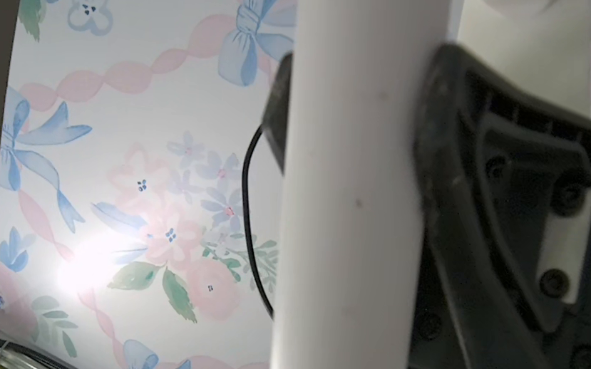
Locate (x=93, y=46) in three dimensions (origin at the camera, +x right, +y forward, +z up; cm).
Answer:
(-25.2, 66.9, 15.4)

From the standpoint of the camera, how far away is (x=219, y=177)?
661 millimetres

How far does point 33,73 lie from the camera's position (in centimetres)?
69.2

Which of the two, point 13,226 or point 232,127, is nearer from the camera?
point 232,127

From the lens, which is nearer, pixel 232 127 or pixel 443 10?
pixel 443 10

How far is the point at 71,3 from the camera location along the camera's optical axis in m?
0.667

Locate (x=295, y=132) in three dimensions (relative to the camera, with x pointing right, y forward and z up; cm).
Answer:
(0.0, 7.3, 0.7)

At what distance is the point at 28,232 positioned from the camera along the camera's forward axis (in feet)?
2.449

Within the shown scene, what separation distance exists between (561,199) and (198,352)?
0.689m

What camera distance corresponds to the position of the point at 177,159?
2.196 ft

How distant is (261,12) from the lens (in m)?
0.624

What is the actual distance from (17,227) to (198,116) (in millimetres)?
335

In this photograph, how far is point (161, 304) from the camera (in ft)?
2.349

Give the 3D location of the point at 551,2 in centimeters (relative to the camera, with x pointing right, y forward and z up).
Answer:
(7.6, 14.8, 4.9)

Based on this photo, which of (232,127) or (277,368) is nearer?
(277,368)

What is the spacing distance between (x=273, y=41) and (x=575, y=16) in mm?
504

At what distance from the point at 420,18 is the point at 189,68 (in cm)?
61.1

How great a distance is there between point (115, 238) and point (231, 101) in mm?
255

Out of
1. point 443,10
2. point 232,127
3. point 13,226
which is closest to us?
point 443,10

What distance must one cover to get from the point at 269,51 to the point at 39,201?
1.287 feet

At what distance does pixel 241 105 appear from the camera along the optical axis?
2.104ft

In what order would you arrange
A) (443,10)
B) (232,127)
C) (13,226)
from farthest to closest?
1. (13,226)
2. (232,127)
3. (443,10)

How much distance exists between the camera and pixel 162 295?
0.713m
